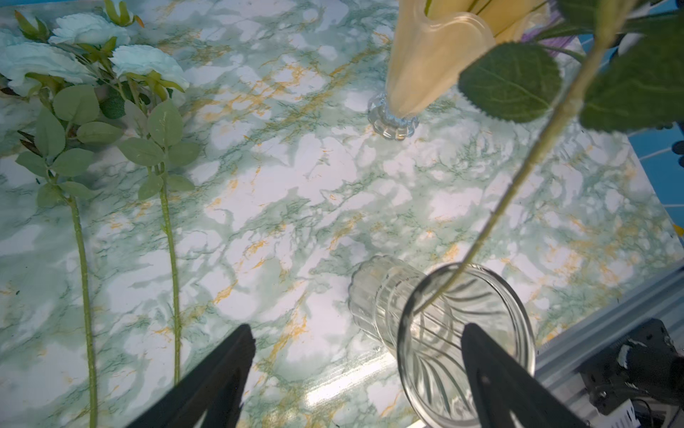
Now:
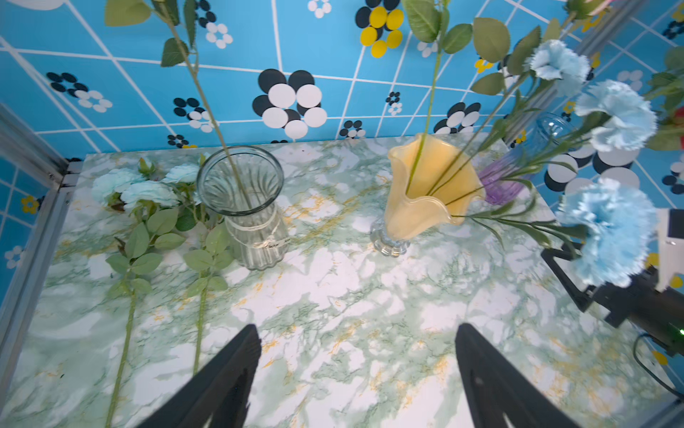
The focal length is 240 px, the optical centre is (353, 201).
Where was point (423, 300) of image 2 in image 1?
[433, 188]
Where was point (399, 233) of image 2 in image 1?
[406, 105]
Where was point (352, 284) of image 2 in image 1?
[348, 174]
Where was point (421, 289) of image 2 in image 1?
[431, 176]
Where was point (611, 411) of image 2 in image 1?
[619, 281]
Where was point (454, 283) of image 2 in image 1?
[470, 167]
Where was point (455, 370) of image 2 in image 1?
[466, 256]
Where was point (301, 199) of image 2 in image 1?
[272, 71]
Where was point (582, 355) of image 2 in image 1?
[601, 233]
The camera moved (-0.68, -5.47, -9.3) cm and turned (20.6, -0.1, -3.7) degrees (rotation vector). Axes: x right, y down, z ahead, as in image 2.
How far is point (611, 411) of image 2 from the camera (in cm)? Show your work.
Match in image 1: (619, 281)
Lens distortion: small, but non-square pixels can throw off triangulation
Estimated depth ~ 45.4 cm
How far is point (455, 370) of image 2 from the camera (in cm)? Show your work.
Match in image 1: (466, 256)
Lens distortion: small, but non-square pixels can throw off triangulation
Estimated depth ~ 43.4 cm
